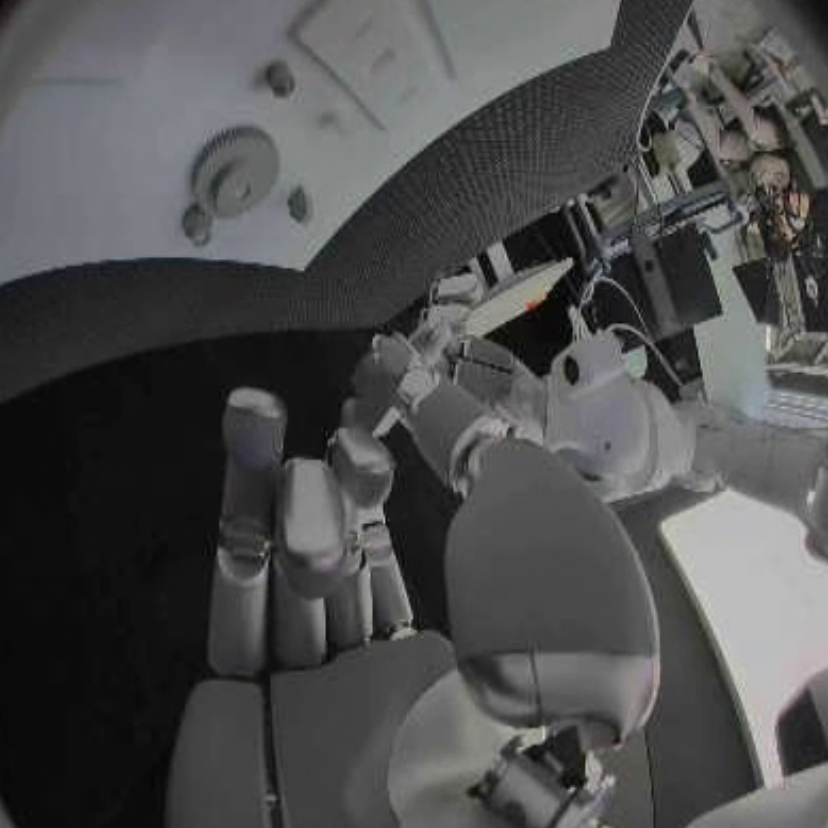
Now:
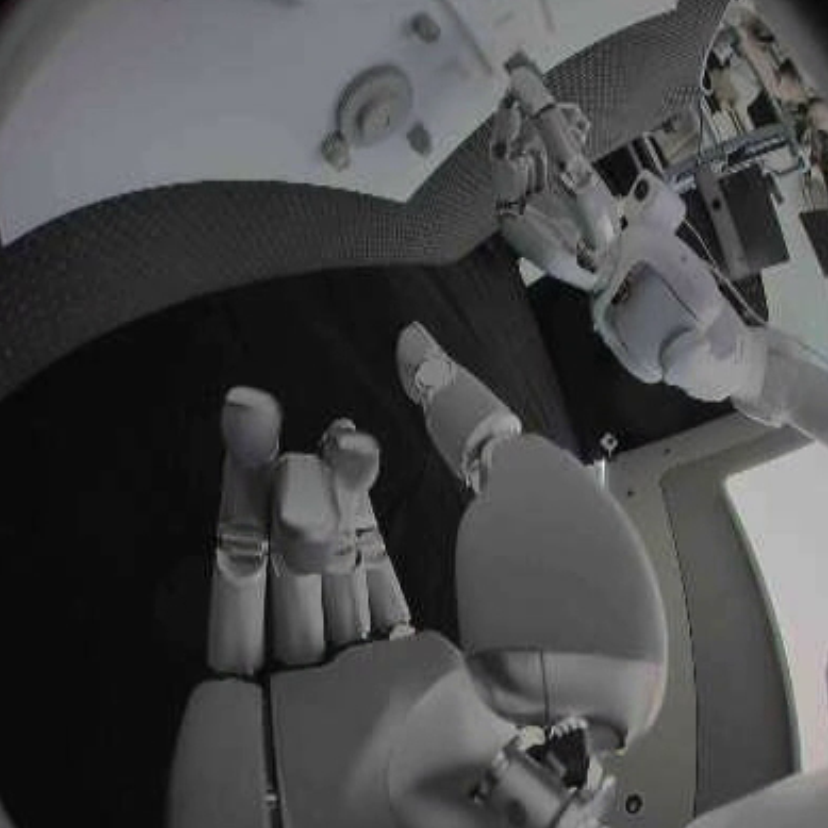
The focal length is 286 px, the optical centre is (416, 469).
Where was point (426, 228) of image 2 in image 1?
[333, 295]
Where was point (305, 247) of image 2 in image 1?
[189, 320]
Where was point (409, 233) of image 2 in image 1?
[313, 300]
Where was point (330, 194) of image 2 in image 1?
[206, 267]
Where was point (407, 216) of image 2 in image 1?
[306, 283]
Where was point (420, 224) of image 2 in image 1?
[324, 291]
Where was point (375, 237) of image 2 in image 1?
[272, 305]
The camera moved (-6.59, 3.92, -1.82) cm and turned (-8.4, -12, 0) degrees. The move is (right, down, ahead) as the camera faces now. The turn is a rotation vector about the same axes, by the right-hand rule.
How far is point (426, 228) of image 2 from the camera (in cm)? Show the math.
Same point in image 1: (333, 295)
Lens distortion: too large to triangulate
Estimated depth ~ 42.9 cm
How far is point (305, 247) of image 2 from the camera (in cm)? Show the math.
Same point in image 1: (189, 320)
Lens distortion: too large to triangulate
Estimated depth ~ 28.4 cm
